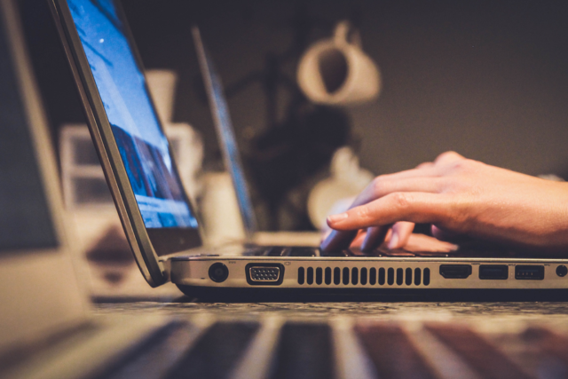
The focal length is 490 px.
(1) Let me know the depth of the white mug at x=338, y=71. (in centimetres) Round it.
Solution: 62 centimetres.
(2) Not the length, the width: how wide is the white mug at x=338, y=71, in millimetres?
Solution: 103 millimetres.
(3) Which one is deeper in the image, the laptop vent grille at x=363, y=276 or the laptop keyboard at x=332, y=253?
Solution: The laptop keyboard.
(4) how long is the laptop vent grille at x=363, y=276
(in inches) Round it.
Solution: 2 inches.
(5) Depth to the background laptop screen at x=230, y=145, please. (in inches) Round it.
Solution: 21 inches.
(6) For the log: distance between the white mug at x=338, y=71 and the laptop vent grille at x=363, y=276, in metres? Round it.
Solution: 0.47 metres.
